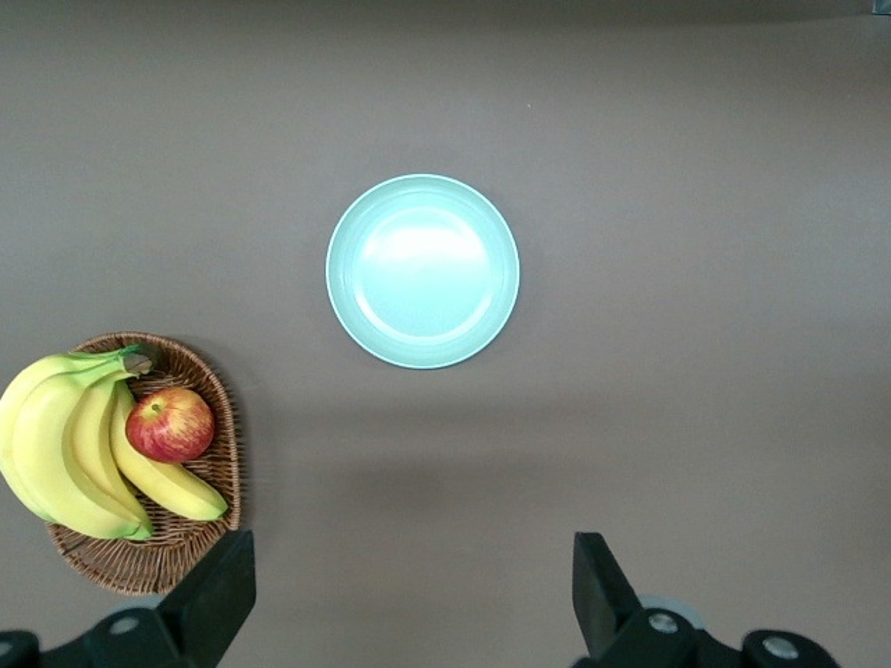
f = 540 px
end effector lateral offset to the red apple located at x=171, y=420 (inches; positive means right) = -10.2
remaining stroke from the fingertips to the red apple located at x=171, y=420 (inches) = 13.8
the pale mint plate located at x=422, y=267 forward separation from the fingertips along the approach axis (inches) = 16.4
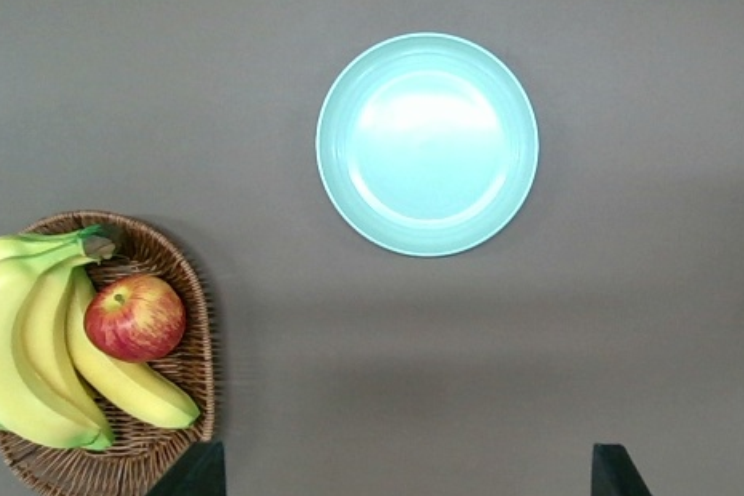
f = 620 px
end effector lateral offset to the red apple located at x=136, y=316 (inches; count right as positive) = -9.9
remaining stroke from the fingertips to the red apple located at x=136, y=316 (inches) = 13.7
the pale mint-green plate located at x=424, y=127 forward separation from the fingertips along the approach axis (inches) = 16.4
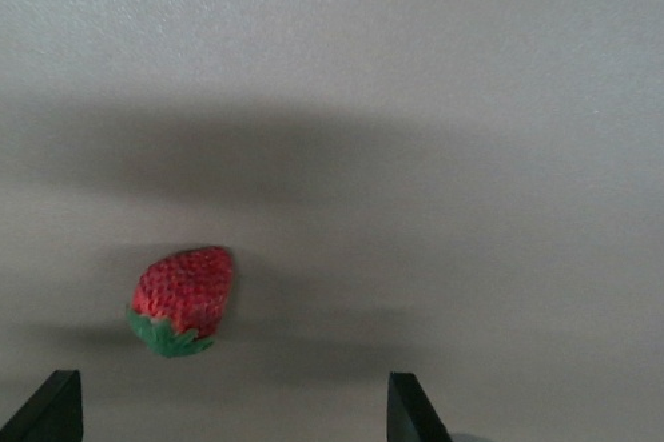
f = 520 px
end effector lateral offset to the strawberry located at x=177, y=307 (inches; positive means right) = -0.7
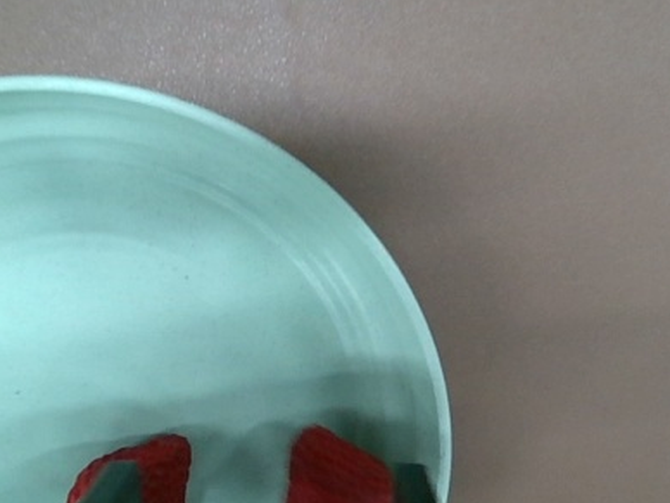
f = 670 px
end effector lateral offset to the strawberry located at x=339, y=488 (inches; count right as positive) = 0.7
